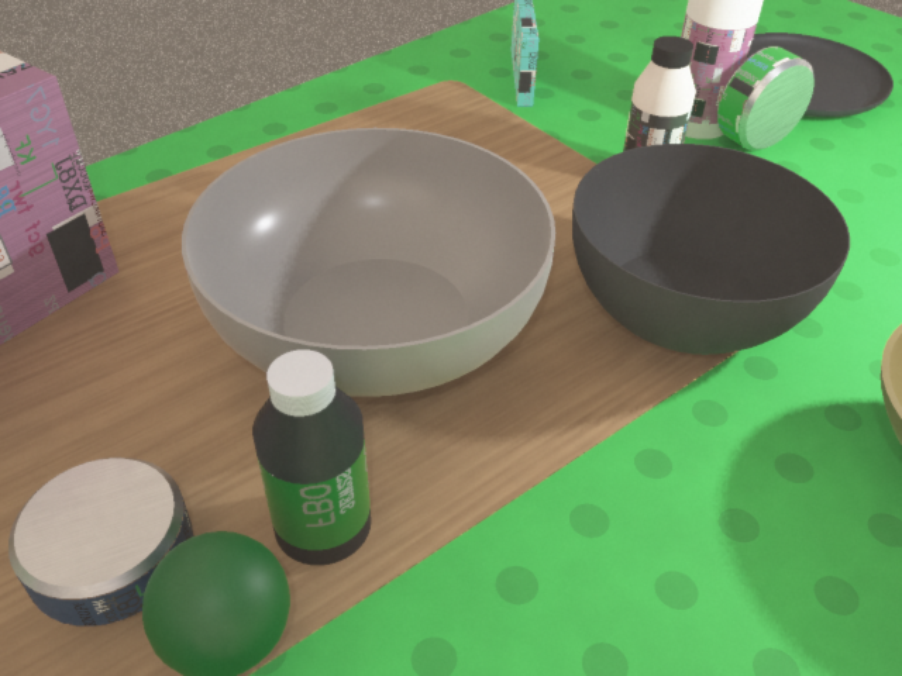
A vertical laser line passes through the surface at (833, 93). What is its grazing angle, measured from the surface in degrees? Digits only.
90
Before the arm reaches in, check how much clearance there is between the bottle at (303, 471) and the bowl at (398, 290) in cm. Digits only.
2.3
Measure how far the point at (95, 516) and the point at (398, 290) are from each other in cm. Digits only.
25.7
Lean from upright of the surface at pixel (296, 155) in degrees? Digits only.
3
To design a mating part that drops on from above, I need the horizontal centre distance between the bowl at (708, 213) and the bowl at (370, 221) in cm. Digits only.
21.8
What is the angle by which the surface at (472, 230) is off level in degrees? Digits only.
49
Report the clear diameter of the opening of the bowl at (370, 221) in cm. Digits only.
22.5
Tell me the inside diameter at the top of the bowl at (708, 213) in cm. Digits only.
17.3
